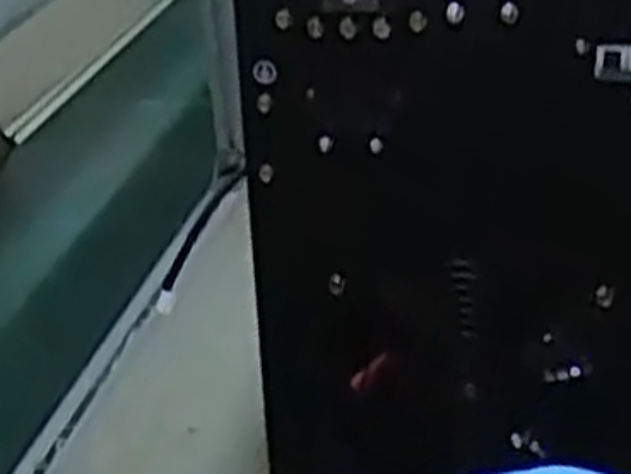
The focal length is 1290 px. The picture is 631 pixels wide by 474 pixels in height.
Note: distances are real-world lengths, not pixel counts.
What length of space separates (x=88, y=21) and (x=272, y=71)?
3.817 feet

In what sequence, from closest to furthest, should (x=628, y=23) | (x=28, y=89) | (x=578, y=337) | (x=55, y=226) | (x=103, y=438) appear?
(x=628, y=23)
(x=578, y=337)
(x=103, y=438)
(x=55, y=226)
(x=28, y=89)

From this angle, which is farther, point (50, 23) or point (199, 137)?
point (50, 23)

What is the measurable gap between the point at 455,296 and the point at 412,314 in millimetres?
30

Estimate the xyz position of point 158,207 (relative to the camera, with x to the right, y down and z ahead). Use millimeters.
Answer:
(-191, -36, 1576)

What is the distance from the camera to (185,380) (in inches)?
41.73

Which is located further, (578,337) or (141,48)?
(141,48)

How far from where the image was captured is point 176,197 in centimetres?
158.2

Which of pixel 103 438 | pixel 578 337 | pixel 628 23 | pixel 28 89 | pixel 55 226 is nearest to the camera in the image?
pixel 628 23

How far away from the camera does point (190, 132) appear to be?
5.176 feet

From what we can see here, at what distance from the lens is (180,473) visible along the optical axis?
108.2cm

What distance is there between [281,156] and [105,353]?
50.8 cm

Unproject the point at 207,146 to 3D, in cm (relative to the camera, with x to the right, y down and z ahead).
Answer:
(-13.1, -11.0, 156.8)

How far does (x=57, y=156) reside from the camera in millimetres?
1569

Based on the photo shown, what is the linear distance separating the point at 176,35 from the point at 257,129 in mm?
874

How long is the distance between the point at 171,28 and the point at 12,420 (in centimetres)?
53.9

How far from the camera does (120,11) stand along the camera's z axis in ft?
6.17

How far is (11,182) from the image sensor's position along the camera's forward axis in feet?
5.09

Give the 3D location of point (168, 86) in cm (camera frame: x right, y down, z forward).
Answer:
(-18.0, -18.5, 158.5)

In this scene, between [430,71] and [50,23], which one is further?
[50,23]

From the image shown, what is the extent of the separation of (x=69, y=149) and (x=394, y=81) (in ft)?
3.03

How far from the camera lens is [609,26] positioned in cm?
69.4

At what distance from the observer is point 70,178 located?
156.4cm
